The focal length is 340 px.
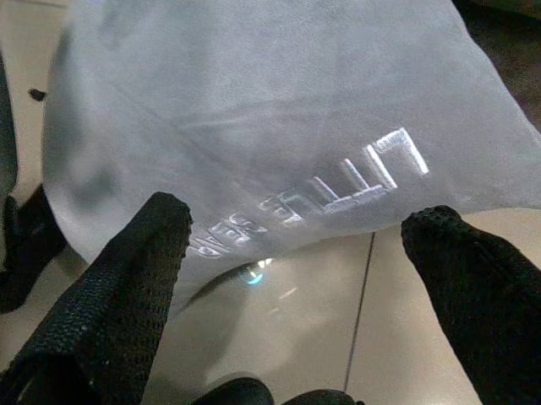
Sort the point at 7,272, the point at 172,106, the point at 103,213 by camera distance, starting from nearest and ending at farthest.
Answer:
the point at 172,106 → the point at 103,213 → the point at 7,272

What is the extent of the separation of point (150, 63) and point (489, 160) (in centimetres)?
14.4

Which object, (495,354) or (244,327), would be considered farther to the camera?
(244,327)

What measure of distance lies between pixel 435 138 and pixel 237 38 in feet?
0.269

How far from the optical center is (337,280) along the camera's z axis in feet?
1.422

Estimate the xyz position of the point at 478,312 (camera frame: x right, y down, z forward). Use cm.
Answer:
(4.4, 2.3, 7.2)

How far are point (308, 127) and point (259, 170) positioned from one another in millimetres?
31

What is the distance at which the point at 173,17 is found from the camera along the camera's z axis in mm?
134

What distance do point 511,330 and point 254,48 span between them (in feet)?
0.372

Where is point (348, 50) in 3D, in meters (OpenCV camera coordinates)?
(0.027, -0.053, 0.117)

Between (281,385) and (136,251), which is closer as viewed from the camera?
(136,251)

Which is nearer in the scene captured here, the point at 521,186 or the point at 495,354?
the point at 495,354

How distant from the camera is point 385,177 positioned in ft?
0.448

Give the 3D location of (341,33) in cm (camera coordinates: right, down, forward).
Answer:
(2.5, -5.8, 11.6)

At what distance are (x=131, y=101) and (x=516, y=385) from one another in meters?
0.171

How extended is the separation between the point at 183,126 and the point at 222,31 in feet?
0.145

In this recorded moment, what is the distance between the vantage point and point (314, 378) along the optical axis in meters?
0.420

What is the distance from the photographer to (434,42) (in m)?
0.118

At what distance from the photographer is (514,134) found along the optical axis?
0.125m

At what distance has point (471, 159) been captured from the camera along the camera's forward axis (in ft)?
0.417

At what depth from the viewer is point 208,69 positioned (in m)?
0.133

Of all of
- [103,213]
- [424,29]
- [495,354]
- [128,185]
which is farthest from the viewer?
[103,213]

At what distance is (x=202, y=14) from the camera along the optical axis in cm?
12.8
